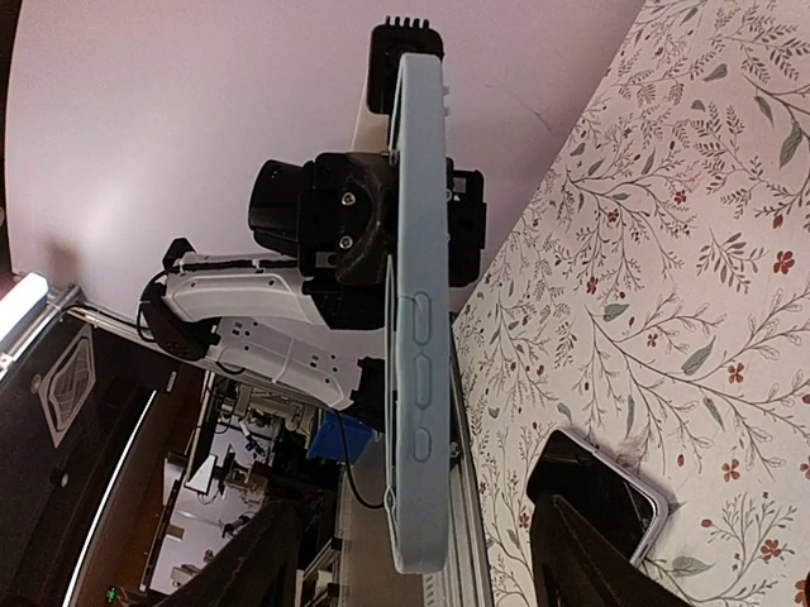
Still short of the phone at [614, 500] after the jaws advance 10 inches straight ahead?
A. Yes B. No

B.

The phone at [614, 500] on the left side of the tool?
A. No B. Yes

A.

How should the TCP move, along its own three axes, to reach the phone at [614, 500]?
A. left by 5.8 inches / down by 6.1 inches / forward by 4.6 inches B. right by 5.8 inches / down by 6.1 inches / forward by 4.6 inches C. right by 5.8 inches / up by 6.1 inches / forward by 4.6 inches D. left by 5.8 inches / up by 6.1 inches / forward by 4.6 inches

B.

